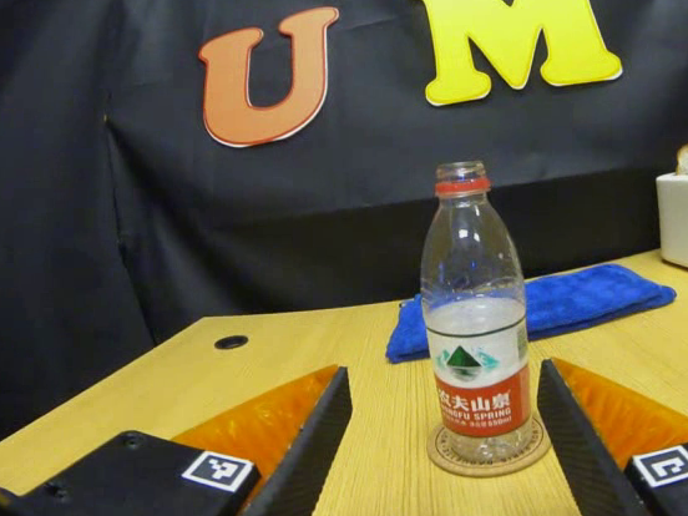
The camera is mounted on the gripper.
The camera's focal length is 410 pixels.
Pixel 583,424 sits 0.09 m from the camera.
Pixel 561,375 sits 0.13 m from the camera.
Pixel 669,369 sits 0.26 m from the camera.
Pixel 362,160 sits 0.65 m from the camera.
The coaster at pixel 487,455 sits 0.24 m from the camera.
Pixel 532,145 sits 0.56 m from the camera.
